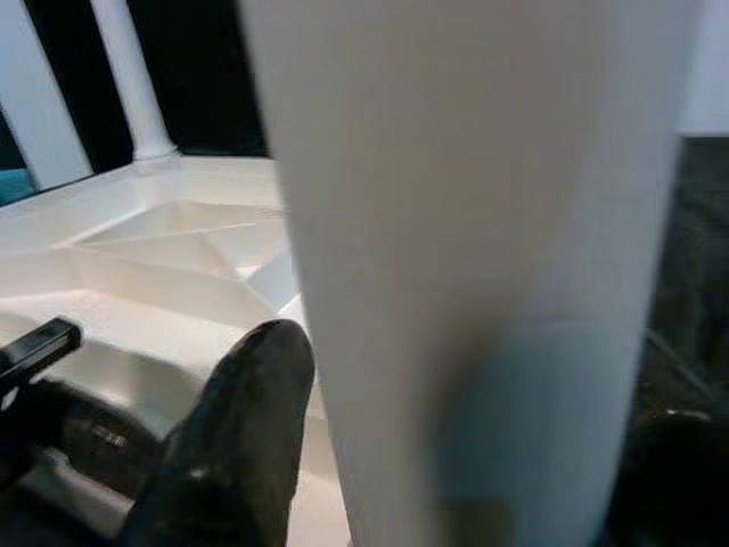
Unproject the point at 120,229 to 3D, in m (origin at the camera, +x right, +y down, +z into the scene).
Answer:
(-0.232, -0.037, 0.436)

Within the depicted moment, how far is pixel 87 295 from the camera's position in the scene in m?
0.331

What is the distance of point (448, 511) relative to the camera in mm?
61

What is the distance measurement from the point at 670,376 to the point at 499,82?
4.3 centimetres

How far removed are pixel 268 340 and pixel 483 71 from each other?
5.5cm

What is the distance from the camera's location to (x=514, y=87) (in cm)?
5.2

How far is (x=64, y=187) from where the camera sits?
0.473 m

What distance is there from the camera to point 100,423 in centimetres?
16.9

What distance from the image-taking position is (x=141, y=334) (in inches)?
11.40

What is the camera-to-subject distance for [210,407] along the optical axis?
2.46 inches

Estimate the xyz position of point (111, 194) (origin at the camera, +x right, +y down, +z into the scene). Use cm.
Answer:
(-27.3, -8.0, 49.5)

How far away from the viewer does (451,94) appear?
53mm

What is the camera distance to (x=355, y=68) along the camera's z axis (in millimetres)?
54

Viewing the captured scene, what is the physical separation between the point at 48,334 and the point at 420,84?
0.667 feet

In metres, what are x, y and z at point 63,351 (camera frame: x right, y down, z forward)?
(-0.128, 0.035, 0.195)

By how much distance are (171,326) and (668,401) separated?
11.54 inches
